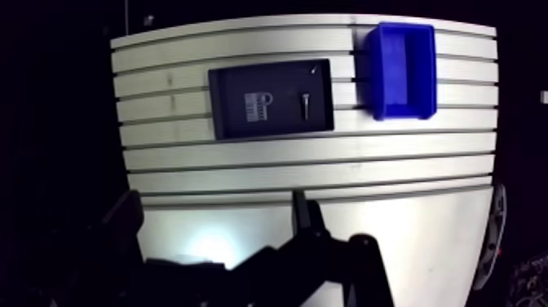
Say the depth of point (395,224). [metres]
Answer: 0.599 metres
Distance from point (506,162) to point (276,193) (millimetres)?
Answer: 1712 millimetres
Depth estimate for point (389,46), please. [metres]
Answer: 0.519 metres
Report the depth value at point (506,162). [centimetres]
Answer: 152.1 centimetres
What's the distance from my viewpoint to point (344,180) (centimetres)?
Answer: 58.9 centimetres
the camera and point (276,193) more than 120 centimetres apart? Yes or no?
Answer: No
